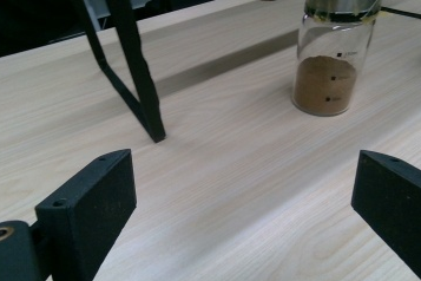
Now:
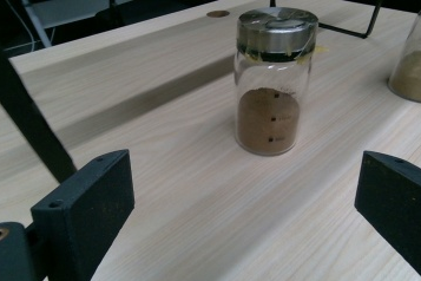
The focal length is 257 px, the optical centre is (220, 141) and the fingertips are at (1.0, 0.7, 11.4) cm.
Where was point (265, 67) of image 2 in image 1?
[331, 29]
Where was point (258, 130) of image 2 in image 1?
[316, 90]
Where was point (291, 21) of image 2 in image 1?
out of view
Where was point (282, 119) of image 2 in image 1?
[341, 79]
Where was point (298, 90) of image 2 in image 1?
[360, 52]
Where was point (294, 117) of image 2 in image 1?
[352, 78]
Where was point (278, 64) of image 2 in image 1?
[344, 24]
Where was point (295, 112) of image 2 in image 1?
[351, 75]
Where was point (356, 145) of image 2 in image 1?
[410, 111]
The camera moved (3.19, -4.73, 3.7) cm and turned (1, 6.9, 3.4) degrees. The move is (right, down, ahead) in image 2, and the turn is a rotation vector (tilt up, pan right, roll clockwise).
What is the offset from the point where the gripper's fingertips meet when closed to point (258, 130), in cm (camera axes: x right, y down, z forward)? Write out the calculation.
In image 1: (316, 90)
Lens distortion: small
Corrected for the turn = (316, 90) rotated by (-1, -6.9, -3.4) degrees = (279, 92)
Disparity in y = 92 - 130 = -38 px
Pixels from centre = 92 - 141 = -49 px
Depth = (focal length * move down - pixels from centre * move ahead) / disparity = (257 * (-4.73) - (-49) * 3.7) / (-38) = (-1215.61 - (-181.3)) / (-38) = -1034.31 / (-38) = 27.2 cm
Right of the camera = (x - centre x) * depth / focal length = (258 - 220) * 27.2 / 257 = 4.0 cm
Down from the camera = (y - centre y) * depth / focal length = (130 - 141) * 27.2 / 257 = -1.2 cm
Offset = (right, down, depth) - fingertips = (4.0, -1.2, 27.2) - (1.0, 0.7, 11.4) = (3.0, -1.9, 15.8) cm
Between the fingers? no
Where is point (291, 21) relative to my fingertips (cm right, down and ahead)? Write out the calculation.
In image 1: out of view, so can't triangulate
Estimated depth ≈ 22.8 cm
Right of the camera = (x - centre x) * depth / focal length = (291 - 220) * 22.8 / 257 = 6.3 cm
Down from the camera = (y - centre y) * depth / focal length = (21 - 141) * 22.8 / 257 = -10.6 cm
Offset = (right, down, depth) - fingertips = (6.3, -10.6, 22.8) - (1.0, 0.7, 11.4) = (5.3, -11.3, 11.4) cm
Between the fingers? no
